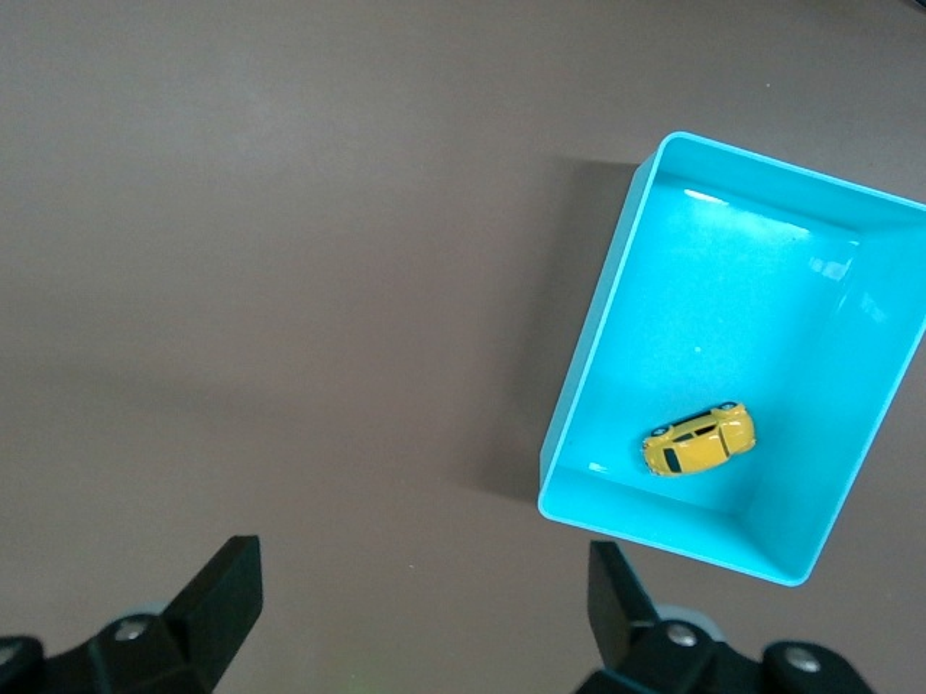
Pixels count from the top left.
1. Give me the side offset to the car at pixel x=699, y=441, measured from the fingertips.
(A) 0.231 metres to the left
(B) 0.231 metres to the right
(B) 0.231 metres to the right
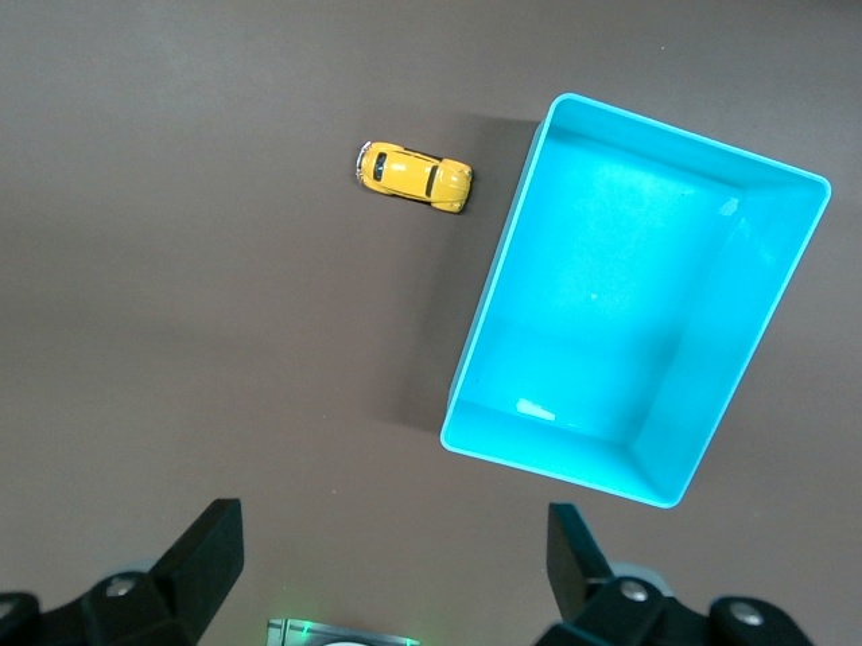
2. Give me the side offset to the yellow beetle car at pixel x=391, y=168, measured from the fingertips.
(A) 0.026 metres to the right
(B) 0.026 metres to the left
(B) 0.026 metres to the left
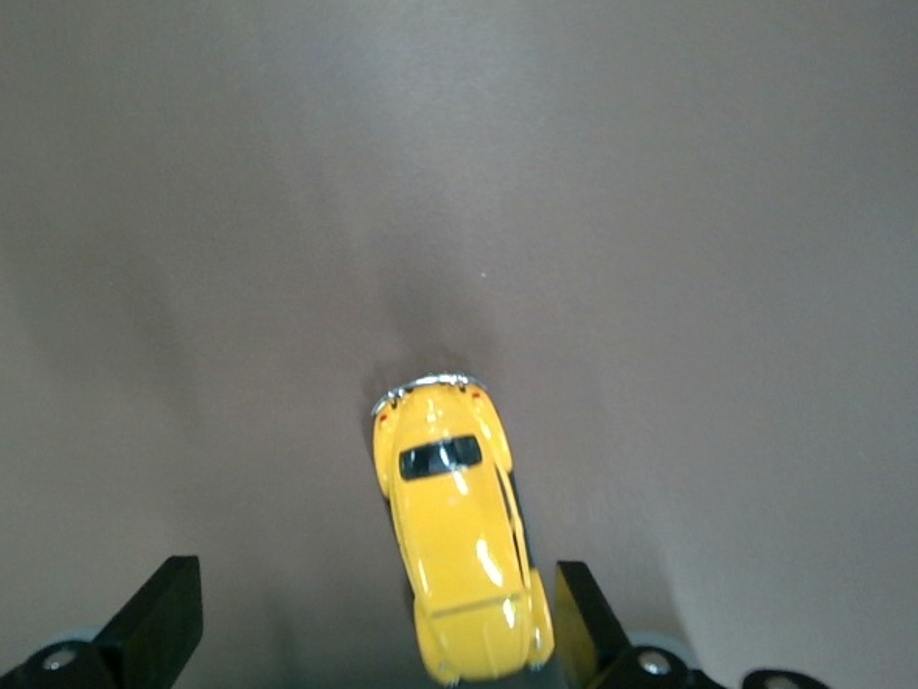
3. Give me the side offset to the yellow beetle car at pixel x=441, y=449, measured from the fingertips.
0.017 metres to the right.
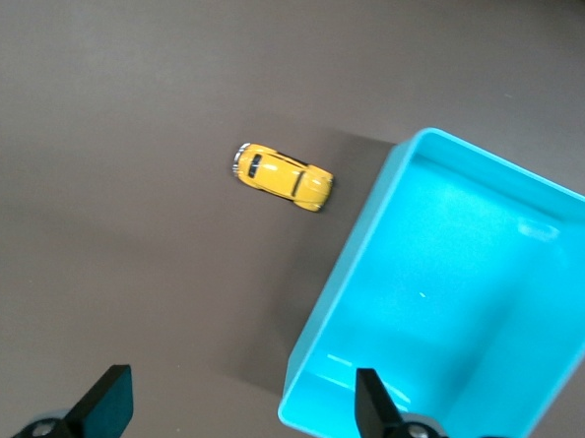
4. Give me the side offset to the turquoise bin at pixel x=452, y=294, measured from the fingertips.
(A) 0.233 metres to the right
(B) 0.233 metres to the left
(A) 0.233 metres to the right
